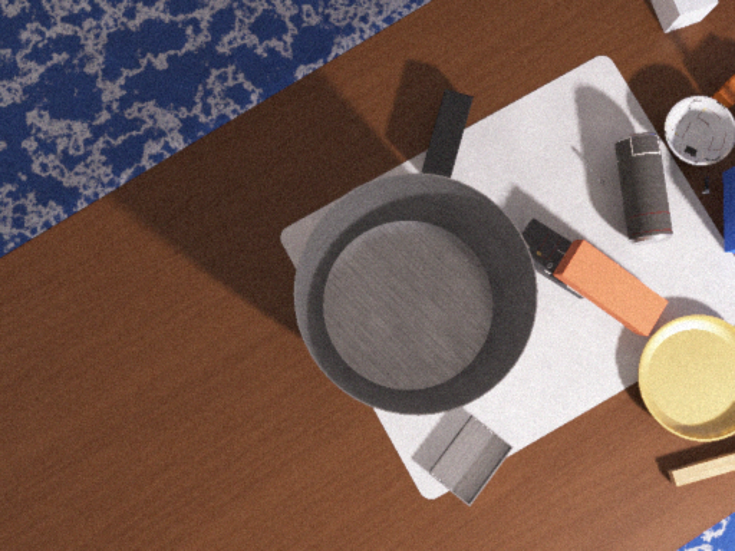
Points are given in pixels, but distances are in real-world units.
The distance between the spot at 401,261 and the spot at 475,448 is 250 mm.
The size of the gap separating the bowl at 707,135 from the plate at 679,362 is 187 mm.
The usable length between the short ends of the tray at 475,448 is 85 mm.
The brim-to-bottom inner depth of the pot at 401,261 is 159 mm.
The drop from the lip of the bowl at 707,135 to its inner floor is 30 mm.
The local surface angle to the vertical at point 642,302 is 76°.
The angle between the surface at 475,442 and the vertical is 90°.
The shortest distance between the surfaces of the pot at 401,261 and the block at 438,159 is 51 mm.
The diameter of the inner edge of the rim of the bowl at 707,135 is 84 mm.
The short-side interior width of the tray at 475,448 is 58 mm.
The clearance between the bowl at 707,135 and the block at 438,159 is 243 mm.
